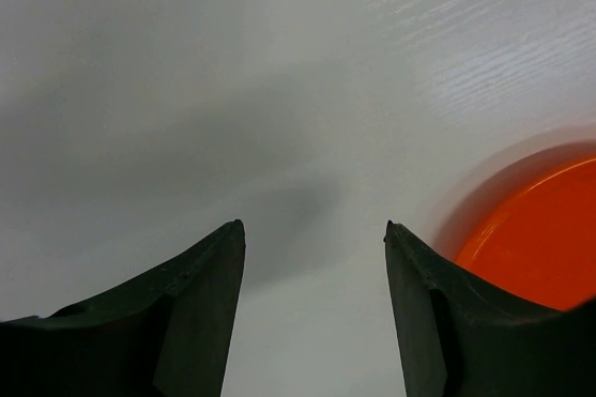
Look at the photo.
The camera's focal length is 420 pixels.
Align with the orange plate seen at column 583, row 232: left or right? Right.
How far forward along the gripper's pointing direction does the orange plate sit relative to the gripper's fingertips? 1.5in.
